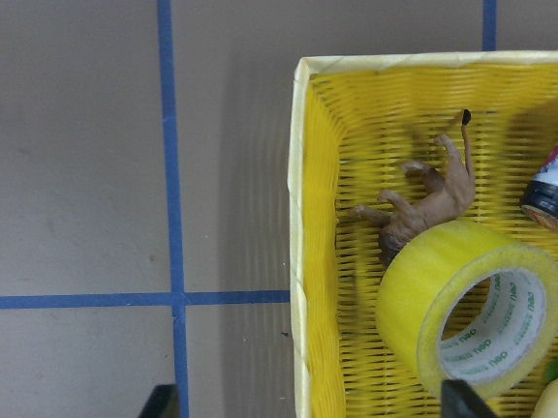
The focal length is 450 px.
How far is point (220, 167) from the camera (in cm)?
33.4
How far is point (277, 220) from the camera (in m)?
0.34
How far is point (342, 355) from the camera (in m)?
0.34
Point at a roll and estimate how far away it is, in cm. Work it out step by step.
Pixel: (506, 339)
Endpoints: (409, 243), (533, 367)
Apparent span = √((533 - 409)² + (367 - 243)²) = 175 px
Actual span ≈ 11.8 cm
Depth = focal length × actual span / apparent span = 450 × 11.8 / 175 = 30.3 cm
